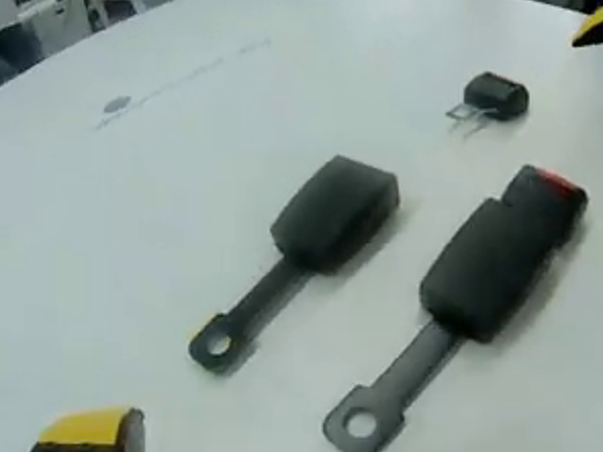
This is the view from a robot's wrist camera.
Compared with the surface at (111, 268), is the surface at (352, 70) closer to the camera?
No
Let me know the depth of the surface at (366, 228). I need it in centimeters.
The picture puts the surface at (366, 228) at a depth of 25.3 cm.
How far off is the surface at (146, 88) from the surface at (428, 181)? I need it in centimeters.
The real-world distance between the surface at (428, 181) and the surface at (146, 88) is approximately 35.8 cm.
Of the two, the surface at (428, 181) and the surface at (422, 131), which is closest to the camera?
For the surface at (428, 181) versus the surface at (422, 131), closer to the camera is the surface at (428, 181).
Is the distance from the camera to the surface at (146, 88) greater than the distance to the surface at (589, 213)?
Yes
